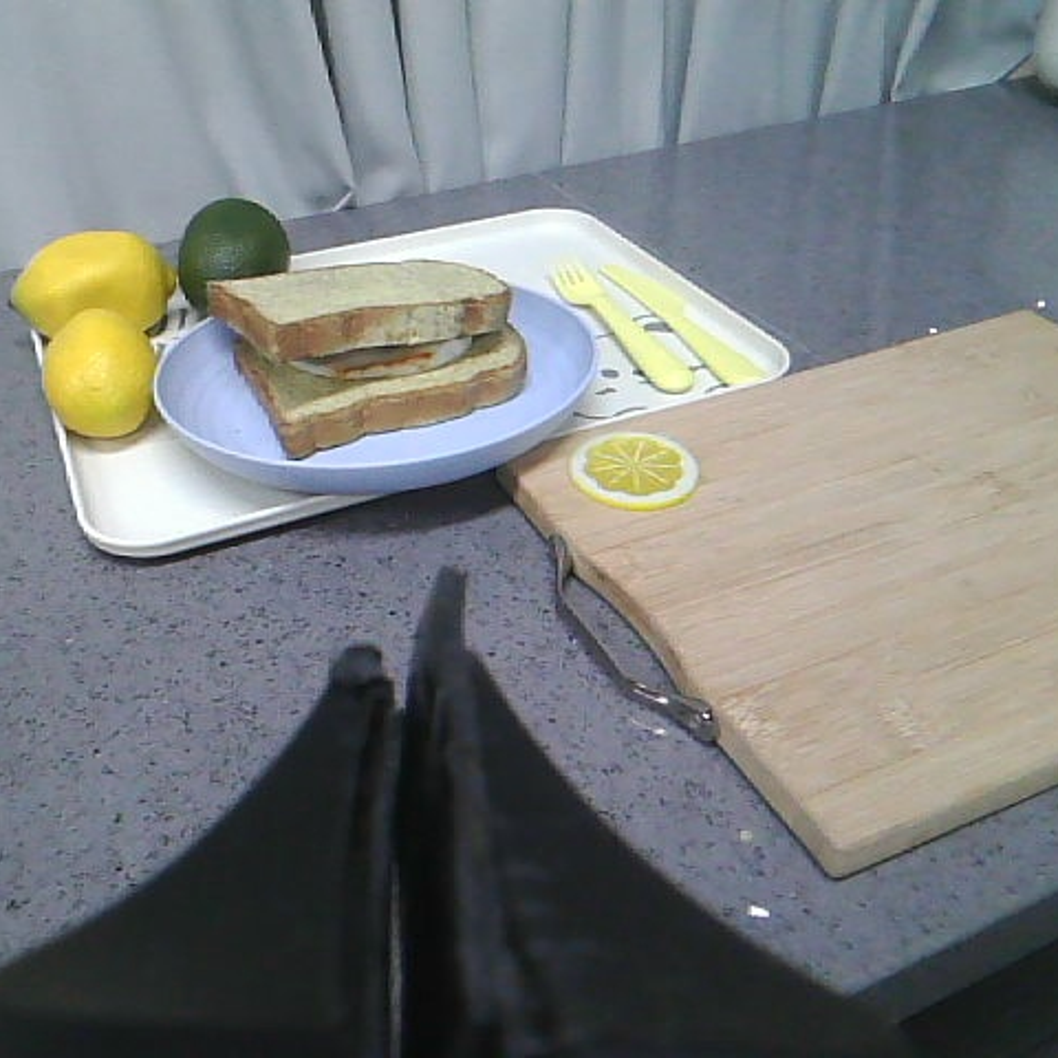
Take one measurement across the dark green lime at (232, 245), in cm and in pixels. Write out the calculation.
Physical size ≈ 6.8 cm
Edges: (178, 275), (279, 220)
Size in the image = √((279 − 178)² + (275 − 220)²) = 115 px
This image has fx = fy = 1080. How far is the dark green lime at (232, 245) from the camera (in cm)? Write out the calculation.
Depth = focal length × physical size / size in the image = 1080 × 6.8 / 115 = 63.9 cm
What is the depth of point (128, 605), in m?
0.460
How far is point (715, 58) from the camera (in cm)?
88.2
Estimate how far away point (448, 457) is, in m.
0.457
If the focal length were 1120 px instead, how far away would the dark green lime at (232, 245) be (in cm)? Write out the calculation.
Depth = focal length × physical size / size in the image = 1120 × 6.8 / 115 = 66.2 cm
